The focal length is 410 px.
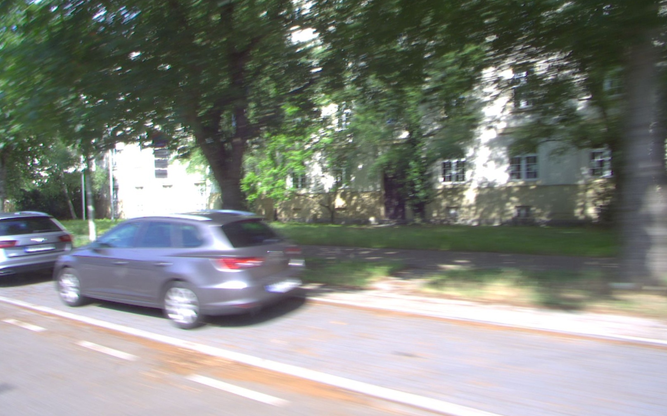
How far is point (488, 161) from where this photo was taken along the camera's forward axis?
80.3 feet

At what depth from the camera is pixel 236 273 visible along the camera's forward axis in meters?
4.89

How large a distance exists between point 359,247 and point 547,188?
15476 mm

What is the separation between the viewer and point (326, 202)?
30.3 meters

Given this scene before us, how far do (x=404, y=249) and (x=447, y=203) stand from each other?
48.8 feet

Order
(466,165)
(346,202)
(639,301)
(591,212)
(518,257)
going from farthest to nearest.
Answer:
1. (346,202)
2. (466,165)
3. (591,212)
4. (518,257)
5. (639,301)

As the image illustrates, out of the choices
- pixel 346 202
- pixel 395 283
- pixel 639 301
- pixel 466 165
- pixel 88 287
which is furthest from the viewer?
pixel 346 202

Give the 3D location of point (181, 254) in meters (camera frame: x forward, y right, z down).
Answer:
(5.18, -1.97, 0.57)

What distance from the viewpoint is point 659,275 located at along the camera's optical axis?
5.73 m

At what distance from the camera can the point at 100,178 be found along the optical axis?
3790 cm

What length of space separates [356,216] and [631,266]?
23203 mm

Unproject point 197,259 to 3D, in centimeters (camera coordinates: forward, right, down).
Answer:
(510, -173, 64)

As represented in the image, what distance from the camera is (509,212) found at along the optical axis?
2387cm

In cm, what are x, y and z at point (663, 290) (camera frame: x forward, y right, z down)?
(573, 459, 110)

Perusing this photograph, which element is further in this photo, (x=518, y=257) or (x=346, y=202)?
(x=346, y=202)

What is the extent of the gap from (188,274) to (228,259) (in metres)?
0.76

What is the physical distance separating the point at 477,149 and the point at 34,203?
41.8 m

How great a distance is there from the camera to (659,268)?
5.76 metres

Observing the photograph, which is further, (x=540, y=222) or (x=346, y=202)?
(x=346, y=202)

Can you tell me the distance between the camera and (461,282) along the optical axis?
702cm

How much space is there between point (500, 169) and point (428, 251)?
15.2 metres

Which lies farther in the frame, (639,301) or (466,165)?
(466,165)

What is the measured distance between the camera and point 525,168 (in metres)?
23.9
